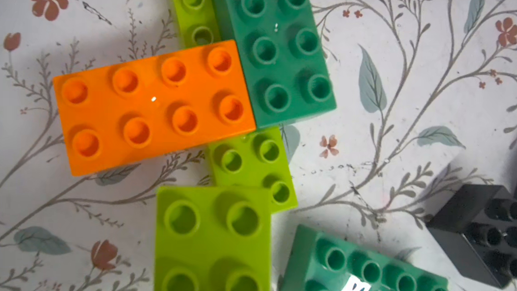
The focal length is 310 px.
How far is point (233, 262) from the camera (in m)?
0.077
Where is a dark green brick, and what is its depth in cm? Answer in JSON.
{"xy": [271, 34], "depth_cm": 12.1}
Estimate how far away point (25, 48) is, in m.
0.135
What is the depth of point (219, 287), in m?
0.076
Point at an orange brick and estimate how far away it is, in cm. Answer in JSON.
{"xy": [154, 104], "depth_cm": 11.0}
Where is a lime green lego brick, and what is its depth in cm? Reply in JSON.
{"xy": [210, 251], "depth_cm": 7.8}
